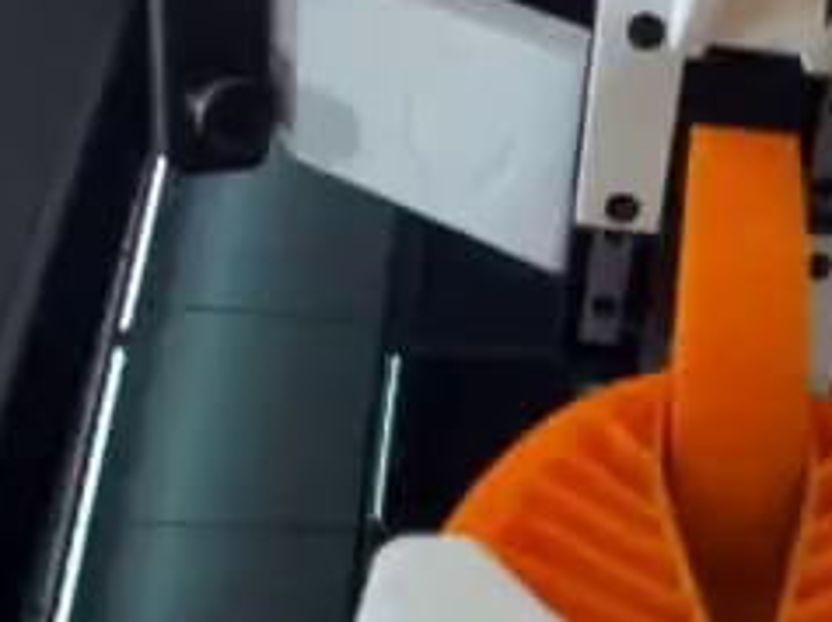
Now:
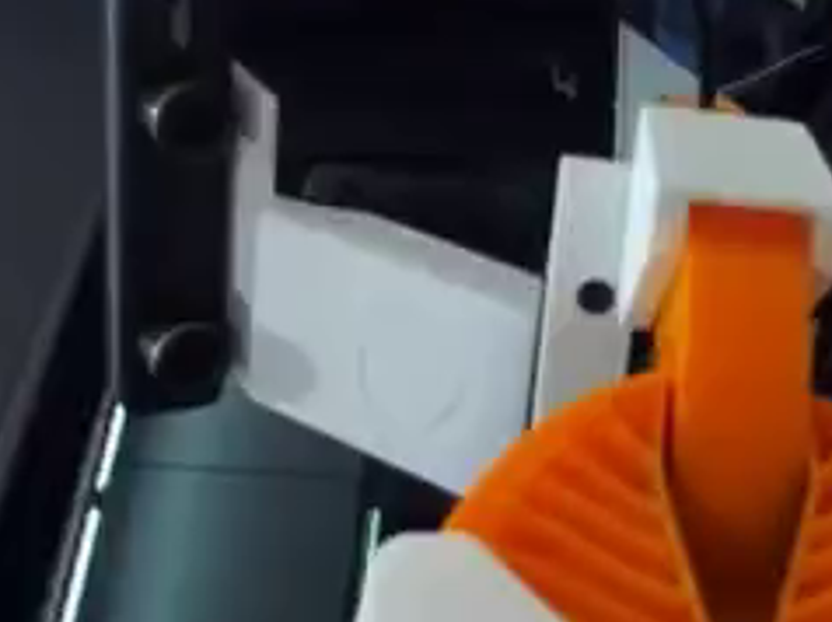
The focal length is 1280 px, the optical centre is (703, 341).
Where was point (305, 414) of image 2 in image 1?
[351, 171]
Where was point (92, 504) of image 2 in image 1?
[117, 344]
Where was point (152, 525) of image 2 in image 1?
[178, 368]
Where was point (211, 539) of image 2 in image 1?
[237, 376]
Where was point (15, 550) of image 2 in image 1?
[46, 381]
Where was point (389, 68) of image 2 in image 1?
out of view
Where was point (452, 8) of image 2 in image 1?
out of view
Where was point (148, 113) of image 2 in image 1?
out of view
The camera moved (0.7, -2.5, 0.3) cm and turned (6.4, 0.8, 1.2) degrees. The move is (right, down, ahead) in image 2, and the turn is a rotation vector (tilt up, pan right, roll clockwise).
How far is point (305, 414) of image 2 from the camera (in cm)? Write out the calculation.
Same point in image 1: (351, 171)
Lens distortion: small
Without the rotation = (351, 171) rotated by (-6.4, -0.8, -1.2) degrees = (333, 322)
Shift in y = 322 - 414 = -92 px
Pixels from centre = 322 - 341 = -19 px
Depth = (focal length * move down - pixels from centre * move ahead) / shift = (1280 * (-2.5) - (-19) * 0.3) / (-92) = (-3200 - (-5.7)) / (-92) = -3194.3 / (-92) = 34.7 cm
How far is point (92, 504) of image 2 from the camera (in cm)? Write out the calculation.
Same point in image 1: (117, 344)
Lens distortion: small
Without the rotation = (117, 344) rotated by (-6.4, -0.8, -1.2) degrees = (93, 501)
Shift in y = 501 - 504 = -3 px, too small to triangulate
Estimated depth ≈ 343.4 cm
